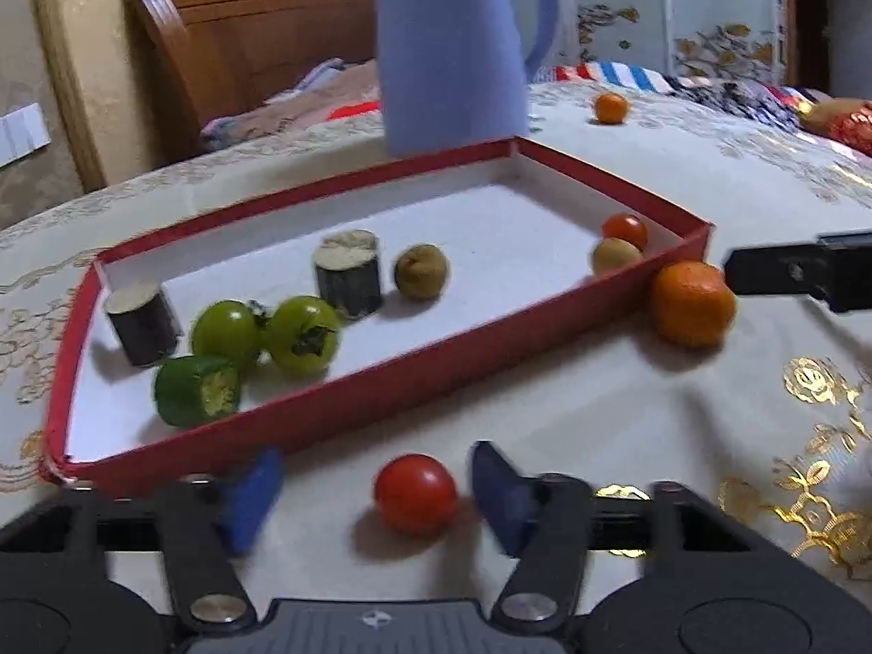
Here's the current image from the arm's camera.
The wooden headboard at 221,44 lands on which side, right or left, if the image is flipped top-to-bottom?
Left.
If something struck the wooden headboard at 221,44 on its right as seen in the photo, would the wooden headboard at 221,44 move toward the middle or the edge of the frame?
The edge.
